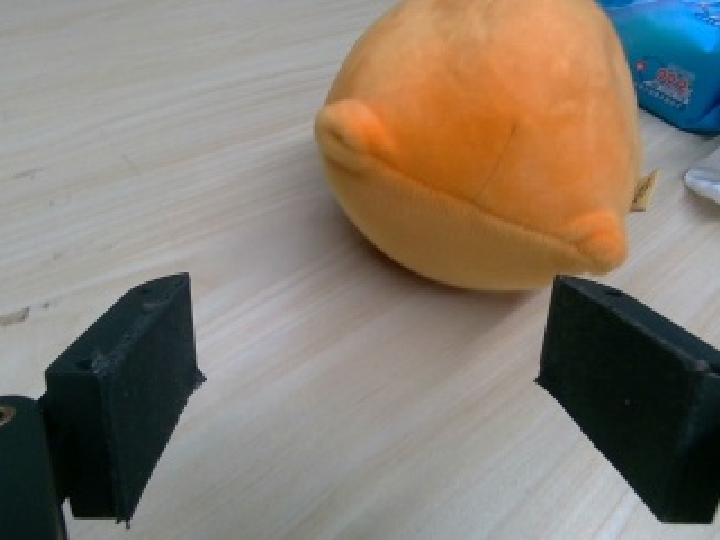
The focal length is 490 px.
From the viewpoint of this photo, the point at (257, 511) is 14.8 cm away.
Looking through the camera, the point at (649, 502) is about 7.6 cm away.
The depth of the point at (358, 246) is 22.9 cm.
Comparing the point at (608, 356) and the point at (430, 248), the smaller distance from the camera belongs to the point at (608, 356).
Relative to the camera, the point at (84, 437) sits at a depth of 6.4 cm.
